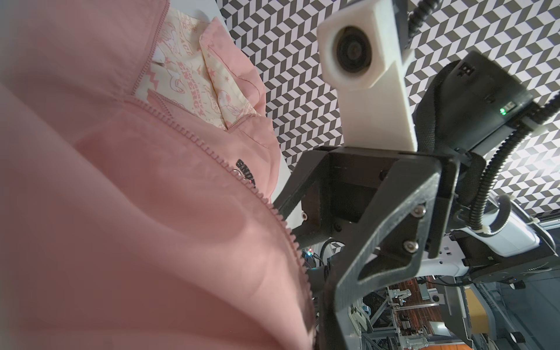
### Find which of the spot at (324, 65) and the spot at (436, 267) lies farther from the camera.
the spot at (436, 267)

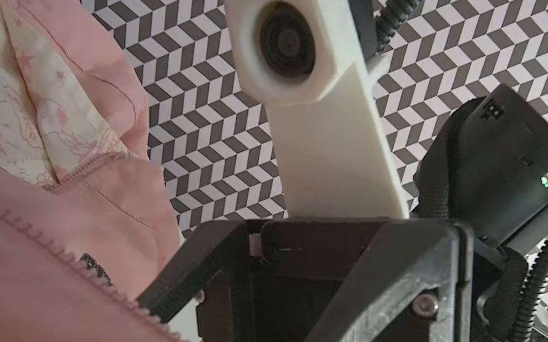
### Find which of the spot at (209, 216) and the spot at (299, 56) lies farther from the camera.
the spot at (209, 216)

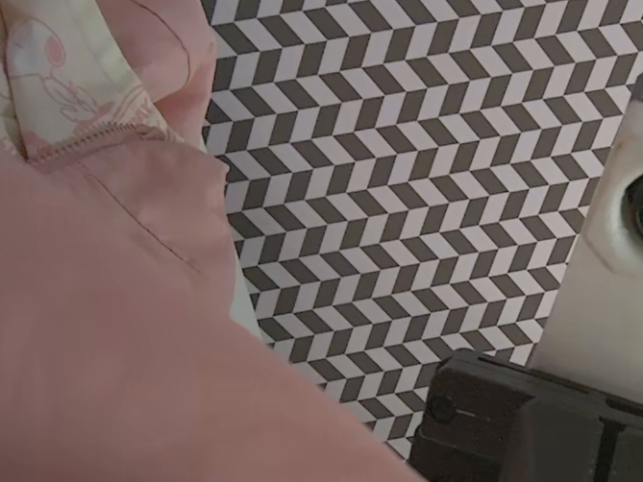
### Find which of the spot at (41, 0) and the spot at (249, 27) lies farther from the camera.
the spot at (249, 27)

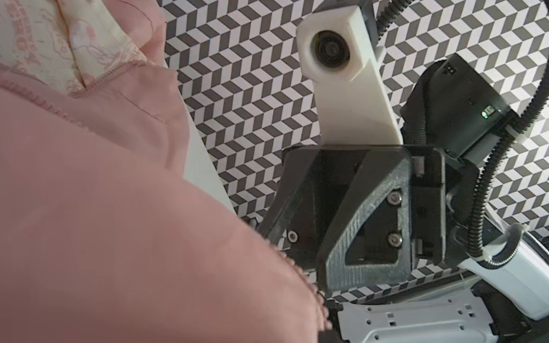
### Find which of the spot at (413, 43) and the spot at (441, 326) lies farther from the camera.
the spot at (413, 43)

